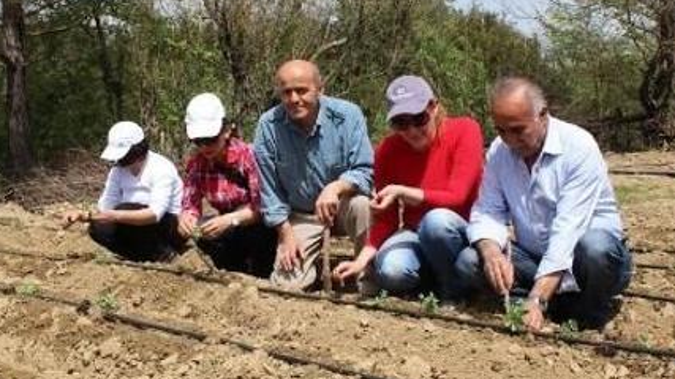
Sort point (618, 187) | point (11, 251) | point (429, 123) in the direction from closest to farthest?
point (429, 123)
point (11, 251)
point (618, 187)

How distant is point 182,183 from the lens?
239 inches

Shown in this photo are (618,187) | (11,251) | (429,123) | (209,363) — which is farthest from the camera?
(618,187)

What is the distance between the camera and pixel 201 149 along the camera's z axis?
5325 mm

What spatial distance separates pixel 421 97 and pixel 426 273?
33.2 inches

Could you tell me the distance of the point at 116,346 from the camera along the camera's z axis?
4.21 m

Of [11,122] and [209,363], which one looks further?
[11,122]

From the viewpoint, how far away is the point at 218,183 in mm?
5498

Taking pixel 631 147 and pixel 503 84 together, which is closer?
pixel 503 84

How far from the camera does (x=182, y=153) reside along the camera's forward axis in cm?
1591

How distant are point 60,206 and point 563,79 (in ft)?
34.9

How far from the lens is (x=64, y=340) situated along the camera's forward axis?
14.5 ft

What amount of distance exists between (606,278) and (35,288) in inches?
106

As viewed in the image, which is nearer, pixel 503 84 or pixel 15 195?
pixel 503 84

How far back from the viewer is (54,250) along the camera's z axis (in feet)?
23.8

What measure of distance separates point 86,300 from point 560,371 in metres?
2.15

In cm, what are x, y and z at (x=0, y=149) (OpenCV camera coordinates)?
(-553, -66, 1739)

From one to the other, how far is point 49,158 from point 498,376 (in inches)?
573

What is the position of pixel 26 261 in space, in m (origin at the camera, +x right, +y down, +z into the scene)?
(-1.91, 0.44, 6.48)

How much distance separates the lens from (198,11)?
15974 millimetres

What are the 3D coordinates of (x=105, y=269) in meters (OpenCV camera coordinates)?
(-1.23, 0.42, 5.61)

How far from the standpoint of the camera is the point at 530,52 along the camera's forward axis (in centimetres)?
2171

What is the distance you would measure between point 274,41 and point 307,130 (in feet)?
37.6
